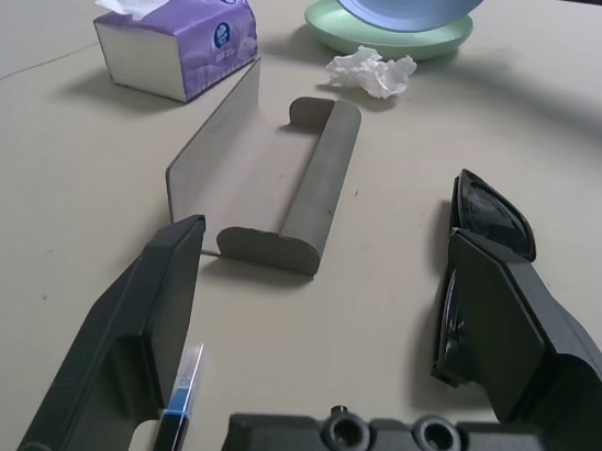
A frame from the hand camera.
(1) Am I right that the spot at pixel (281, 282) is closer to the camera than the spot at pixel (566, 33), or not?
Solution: Yes
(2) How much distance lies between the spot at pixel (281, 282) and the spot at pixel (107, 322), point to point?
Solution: 16.4 centimetres
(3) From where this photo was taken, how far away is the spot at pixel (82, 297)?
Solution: 22.9 centimetres
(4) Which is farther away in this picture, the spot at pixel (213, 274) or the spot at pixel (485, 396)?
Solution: The spot at pixel (213, 274)
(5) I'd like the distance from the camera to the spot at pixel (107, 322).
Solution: 7.9 centimetres
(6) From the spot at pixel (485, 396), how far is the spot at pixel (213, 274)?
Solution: 14.8 centimetres
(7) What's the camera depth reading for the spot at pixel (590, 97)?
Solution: 41.3 centimetres
